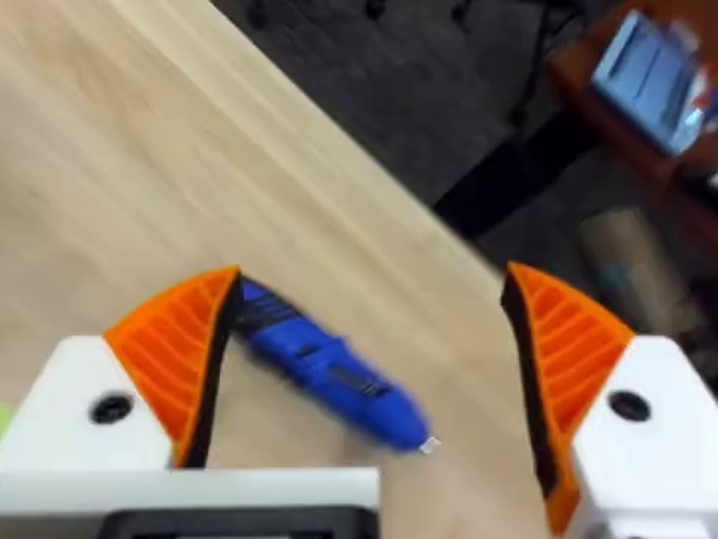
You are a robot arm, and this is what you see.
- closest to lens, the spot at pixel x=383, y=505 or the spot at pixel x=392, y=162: The spot at pixel x=383, y=505
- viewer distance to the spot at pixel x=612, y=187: 2.31 m
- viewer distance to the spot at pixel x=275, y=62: 1.93 m
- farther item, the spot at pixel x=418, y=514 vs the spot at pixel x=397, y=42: The spot at pixel x=397, y=42
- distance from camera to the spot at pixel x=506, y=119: 2.35 m
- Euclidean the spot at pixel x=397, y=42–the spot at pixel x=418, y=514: 2.15 m
